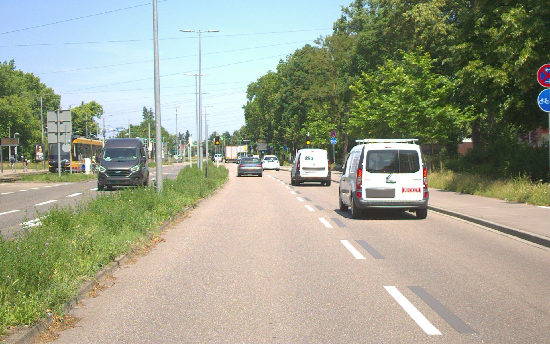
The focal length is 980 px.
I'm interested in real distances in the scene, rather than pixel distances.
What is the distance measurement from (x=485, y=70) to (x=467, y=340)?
120 feet

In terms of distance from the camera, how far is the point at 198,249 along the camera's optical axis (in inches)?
605

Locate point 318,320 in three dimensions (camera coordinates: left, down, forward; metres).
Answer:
(-0.41, 1.38, 8.97)

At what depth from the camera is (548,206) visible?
24553 mm

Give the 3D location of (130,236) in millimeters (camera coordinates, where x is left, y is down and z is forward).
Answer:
(2155, 1023, 14803)

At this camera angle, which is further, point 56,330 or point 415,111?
point 415,111

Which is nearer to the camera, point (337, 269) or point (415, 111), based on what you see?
point (337, 269)

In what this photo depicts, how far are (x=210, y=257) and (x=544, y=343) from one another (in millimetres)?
7121

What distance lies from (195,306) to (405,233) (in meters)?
9.42

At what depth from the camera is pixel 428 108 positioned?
143 ft

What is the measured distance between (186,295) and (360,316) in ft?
7.24

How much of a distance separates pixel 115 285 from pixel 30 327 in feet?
10.4

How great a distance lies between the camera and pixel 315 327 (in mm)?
8581

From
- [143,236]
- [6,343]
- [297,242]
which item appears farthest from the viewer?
[297,242]

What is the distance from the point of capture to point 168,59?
27.0 meters

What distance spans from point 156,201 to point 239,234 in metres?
3.33

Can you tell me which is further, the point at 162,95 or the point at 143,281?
the point at 162,95

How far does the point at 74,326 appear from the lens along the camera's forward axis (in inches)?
334

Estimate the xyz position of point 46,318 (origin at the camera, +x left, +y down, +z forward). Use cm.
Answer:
(191, 126, 826)

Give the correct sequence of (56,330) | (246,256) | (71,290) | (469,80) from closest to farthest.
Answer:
(56,330), (71,290), (246,256), (469,80)

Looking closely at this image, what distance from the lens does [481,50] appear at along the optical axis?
147 feet

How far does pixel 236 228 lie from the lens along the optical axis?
19776 millimetres

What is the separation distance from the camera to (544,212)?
73.2 feet
